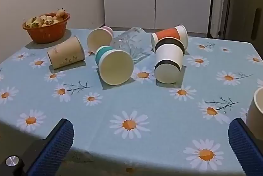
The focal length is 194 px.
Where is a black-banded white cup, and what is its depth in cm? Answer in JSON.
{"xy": [168, 60], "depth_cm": 39.5}
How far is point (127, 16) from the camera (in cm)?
182.7
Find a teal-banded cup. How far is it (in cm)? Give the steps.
Location: (114, 65)
Opposite edges: (106, 83), (118, 49)
Span in pixels = sqrt((118 - 106)**2 + (83 - 49)**2) = 36 px
Actual span ~ 7.5 cm
Depth = focal length * actual span / span in pixels = 194 * 7.5 / 36 = 40.4 cm
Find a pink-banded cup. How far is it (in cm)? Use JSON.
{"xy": [100, 38], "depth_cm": 51.4}
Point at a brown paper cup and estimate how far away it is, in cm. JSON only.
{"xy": [66, 53], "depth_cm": 45.1}
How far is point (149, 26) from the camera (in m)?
1.842
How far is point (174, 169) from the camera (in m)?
0.239
